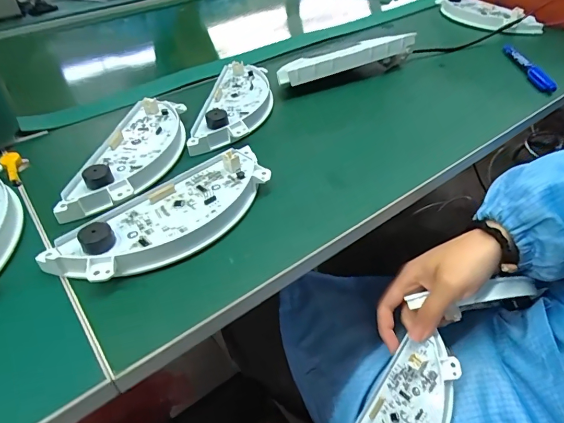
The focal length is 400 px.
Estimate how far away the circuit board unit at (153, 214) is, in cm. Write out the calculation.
Edge pixels: (59, 276), (268, 169)
True size across the line of sight ≈ 17.2 cm
Size in the image = √((268 - 59)² + (276 - 169)²) = 235 px
Depth = focal length × true size / size in the image = 400 × 17.2 / 235 = 29.3 cm
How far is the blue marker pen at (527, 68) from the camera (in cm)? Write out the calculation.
Edge pixels: (505, 45), (552, 92)
True size across the line of sight ≈ 8.2 cm
Size in the image = √((552 - 505)² + (92 - 45)²) = 66 px
Depth = focal length × true size / size in the image = 400 × 8.2 / 66 = 49.7 cm
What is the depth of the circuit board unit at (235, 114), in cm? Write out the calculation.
Edge pixels: (242, 61), (192, 156)
True size across the line of sight ≈ 11.3 cm
Size in the image = √((242 - 192)² + (156 - 61)²) = 107 px
Depth = focal length × true size / size in the image = 400 × 11.3 / 107 = 42.2 cm
